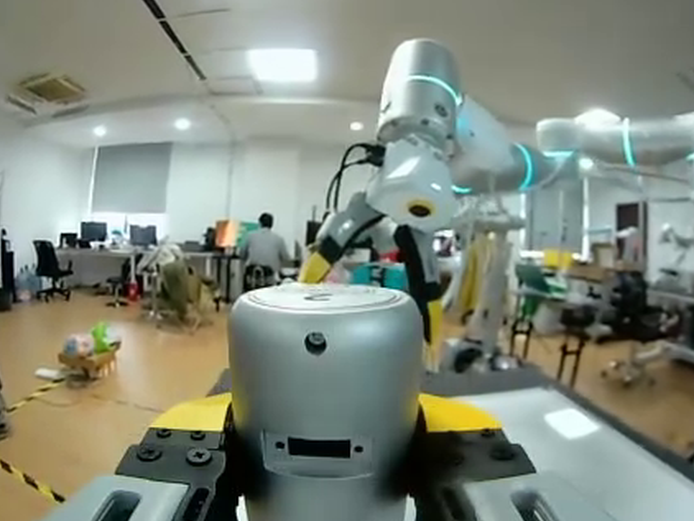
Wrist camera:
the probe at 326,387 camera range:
7.0cm.
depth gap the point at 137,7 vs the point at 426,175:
132.0cm.
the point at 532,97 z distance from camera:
304.8cm.
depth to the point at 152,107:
343.4cm.
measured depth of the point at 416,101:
35.8cm.
